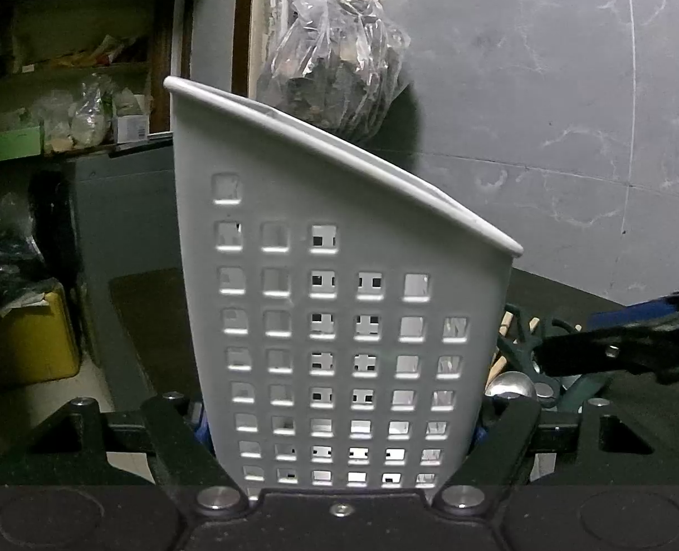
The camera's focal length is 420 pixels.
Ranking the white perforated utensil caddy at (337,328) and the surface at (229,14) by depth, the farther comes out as the surface at (229,14).
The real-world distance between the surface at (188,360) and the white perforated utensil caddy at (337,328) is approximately twenty-four centimetres.
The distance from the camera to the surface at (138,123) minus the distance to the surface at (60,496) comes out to one hundred fifty-nine centimetres.
